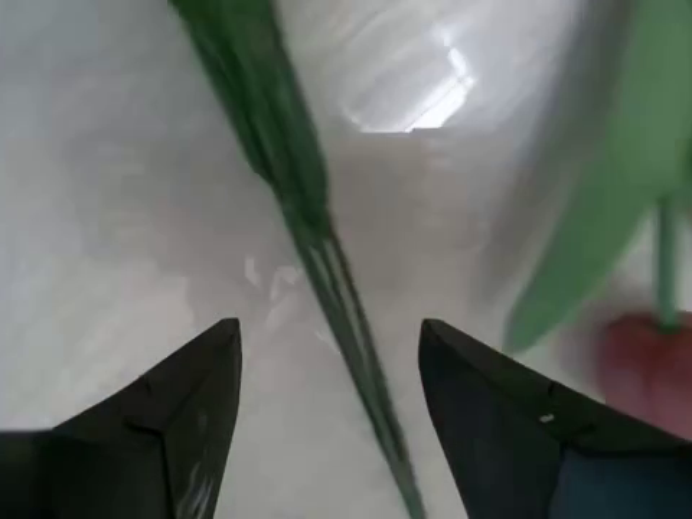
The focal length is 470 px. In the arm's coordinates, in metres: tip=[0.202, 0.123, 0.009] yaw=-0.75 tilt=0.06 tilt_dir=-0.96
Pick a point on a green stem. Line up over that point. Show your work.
Green stem: pixel (312, 247)
Going straight down, the gripper lands at: (326, 314)
Error right in the image ~ -0.004 m
Error up in the image ~ 0.019 m
Image right, in the arm's axes = (cos(yaw), sin(yaw)) = (cos(-0.75), sin(-0.75)) = (0.732, -0.682)
Image up, in the arm's axes = (-sin(yaw), cos(yaw)) = (0.682, 0.732)
Move = error right * image right + error up * image up = -0.004 * (0.732, -0.682) + 0.019 * (0.682, 0.732) = (0.010, 0.017) m
Goal = tip + move = (0.202, 0.123) + (0.010, 0.017) = (0.212, 0.140) m
Distance to move = sqrt(0.010**2 + 0.017**2) = 0.01972 m
Lined up already (within 0.02 m)? 0.01972 < 0.02, so yes
